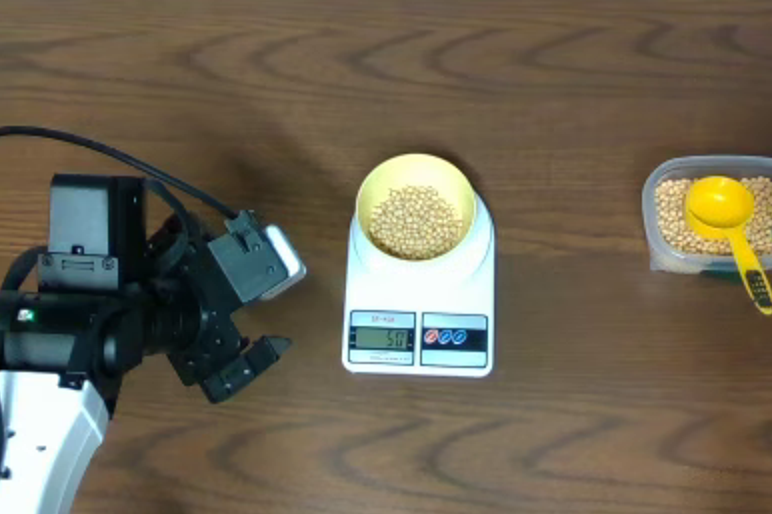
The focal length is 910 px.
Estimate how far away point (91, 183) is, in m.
0.55
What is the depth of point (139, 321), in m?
0.56
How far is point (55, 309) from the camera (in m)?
0.52
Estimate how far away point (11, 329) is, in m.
0.51
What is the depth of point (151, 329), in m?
0.61
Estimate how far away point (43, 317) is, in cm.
51.2
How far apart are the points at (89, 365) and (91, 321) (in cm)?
2.8
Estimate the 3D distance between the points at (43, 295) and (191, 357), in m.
0.17
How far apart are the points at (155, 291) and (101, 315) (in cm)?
12.0
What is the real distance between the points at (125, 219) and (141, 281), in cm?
5.8
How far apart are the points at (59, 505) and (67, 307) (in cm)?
11.0
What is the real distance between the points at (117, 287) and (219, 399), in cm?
16.4
